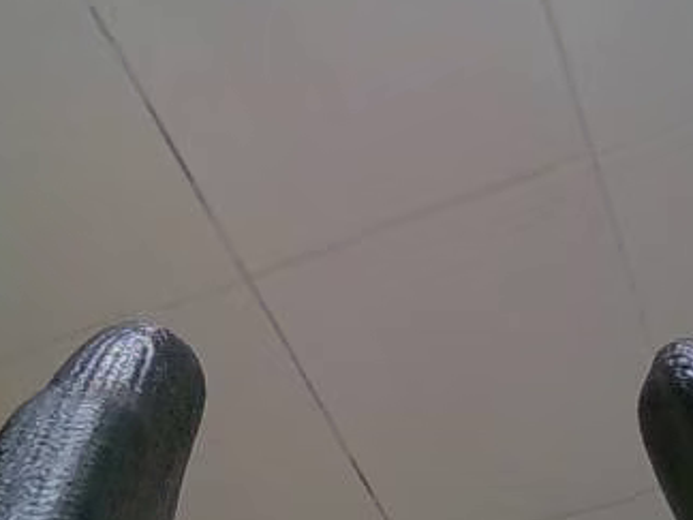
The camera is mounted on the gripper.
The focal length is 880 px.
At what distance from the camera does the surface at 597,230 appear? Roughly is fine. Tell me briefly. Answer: Estimated at 457 millimetres.
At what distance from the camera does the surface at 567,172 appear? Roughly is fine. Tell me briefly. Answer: Estimated at 441 millimetres.
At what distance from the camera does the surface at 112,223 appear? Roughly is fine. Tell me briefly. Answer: Estimated at 483 millimetres.
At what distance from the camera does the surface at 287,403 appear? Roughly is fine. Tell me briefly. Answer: Estimated at 542 millimetres.
